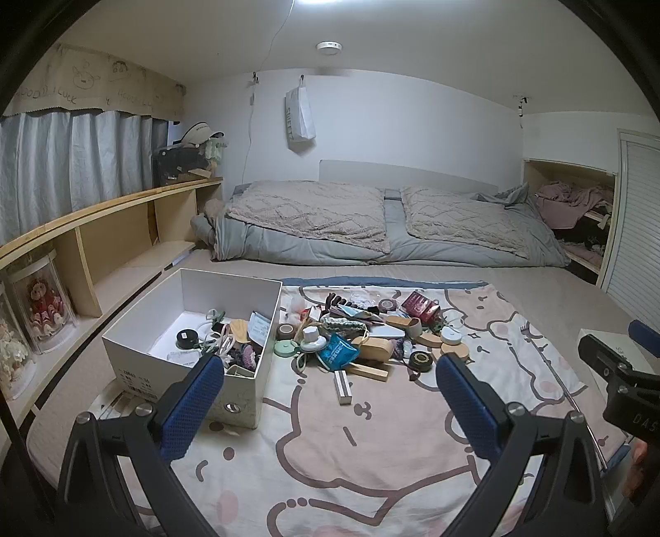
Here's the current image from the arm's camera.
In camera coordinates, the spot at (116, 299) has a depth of 55.6 cm.
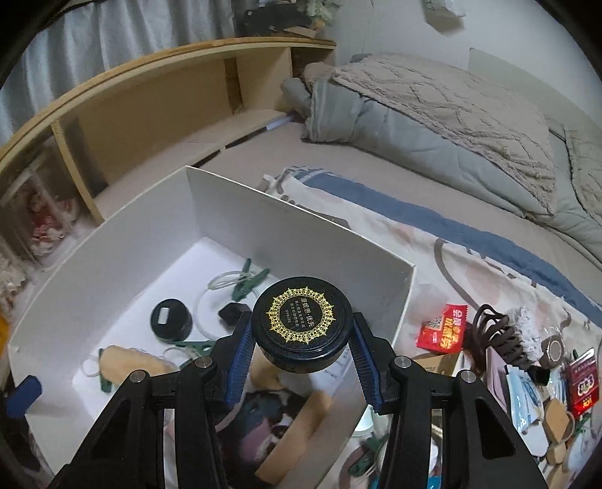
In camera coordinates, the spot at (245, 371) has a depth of 8.8 cm.
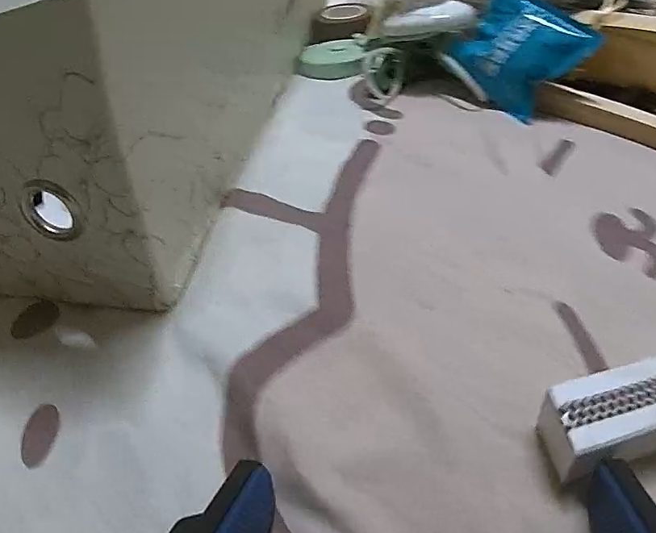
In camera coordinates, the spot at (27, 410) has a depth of 14.3 cm.
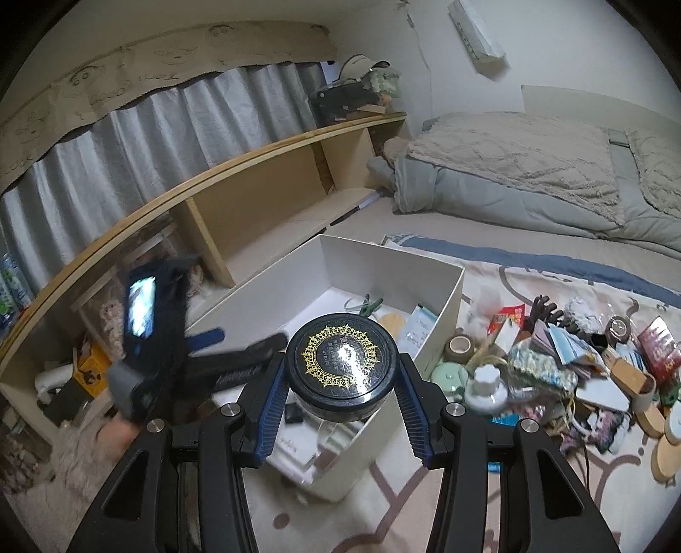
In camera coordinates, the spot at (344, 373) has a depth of 10.0 cm.
